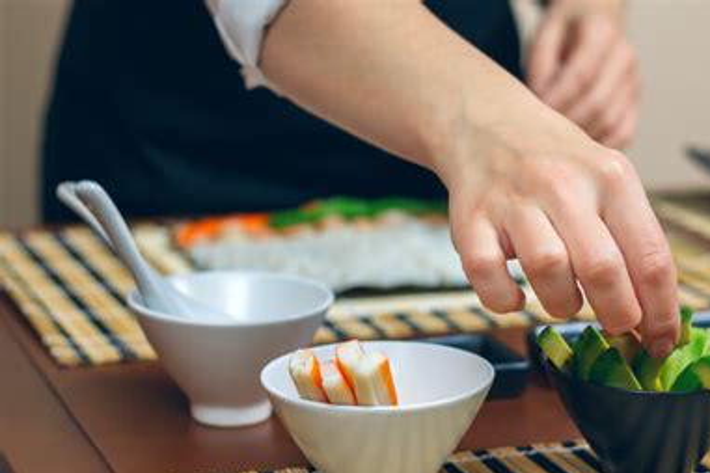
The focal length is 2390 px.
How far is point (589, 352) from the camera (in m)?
1.197
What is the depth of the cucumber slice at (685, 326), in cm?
120.6
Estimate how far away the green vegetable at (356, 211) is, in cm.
174.0
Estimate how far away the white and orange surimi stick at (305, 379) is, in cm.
117.0
